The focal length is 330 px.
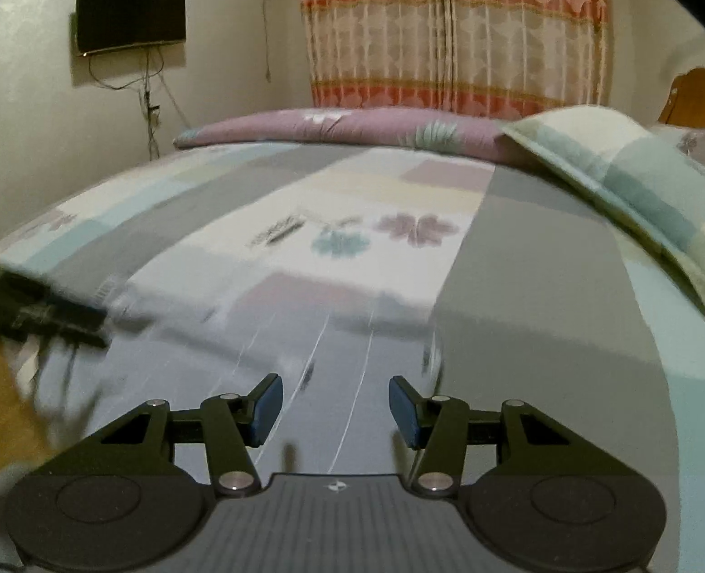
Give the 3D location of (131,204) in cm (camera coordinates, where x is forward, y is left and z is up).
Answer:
(61.1, 48.2, 18.8)

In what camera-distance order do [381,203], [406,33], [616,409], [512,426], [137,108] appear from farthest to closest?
[406,33]
[137,108]
[381,203]
[616,409]
[512,426]

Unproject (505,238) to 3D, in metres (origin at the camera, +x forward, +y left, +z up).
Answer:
(0.409, -0.201, 0.065)

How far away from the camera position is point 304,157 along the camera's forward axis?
0.81 m

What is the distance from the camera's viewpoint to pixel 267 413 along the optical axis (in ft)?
0.34

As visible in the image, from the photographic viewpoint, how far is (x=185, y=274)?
1.146ft

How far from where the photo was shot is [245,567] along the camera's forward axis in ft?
0.11

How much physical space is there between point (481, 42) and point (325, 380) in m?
2.50

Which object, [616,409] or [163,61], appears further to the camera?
[163,61]

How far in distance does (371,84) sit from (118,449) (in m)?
2.70

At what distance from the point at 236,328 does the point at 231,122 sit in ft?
3.95

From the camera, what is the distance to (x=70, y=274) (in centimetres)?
37.6

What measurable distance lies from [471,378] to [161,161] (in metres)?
1.23

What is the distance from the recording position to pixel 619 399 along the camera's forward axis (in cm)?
18.6

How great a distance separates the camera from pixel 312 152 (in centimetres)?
85.9

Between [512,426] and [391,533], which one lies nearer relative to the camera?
[391,533]

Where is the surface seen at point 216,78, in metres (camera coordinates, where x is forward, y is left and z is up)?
(1.848, 0.903, 1.442)

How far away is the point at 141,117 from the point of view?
1.46 meters

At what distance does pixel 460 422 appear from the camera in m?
0.08

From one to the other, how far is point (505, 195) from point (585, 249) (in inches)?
8.26

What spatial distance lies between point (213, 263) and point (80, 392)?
21.6cm

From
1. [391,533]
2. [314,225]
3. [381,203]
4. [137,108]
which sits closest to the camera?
[391,533]

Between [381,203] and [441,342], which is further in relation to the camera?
[381,203]
